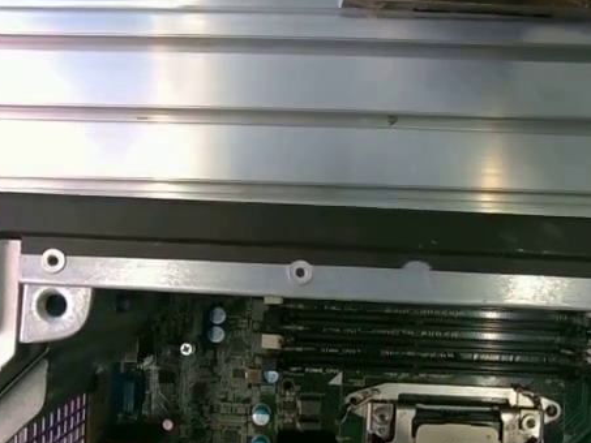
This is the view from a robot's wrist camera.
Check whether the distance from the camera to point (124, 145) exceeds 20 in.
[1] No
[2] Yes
1
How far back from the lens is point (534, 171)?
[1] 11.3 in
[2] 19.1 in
1
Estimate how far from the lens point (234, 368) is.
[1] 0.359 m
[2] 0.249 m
2
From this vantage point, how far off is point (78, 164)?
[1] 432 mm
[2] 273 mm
2
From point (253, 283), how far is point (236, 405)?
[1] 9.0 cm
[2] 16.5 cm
2
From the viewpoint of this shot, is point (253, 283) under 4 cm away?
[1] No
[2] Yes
1
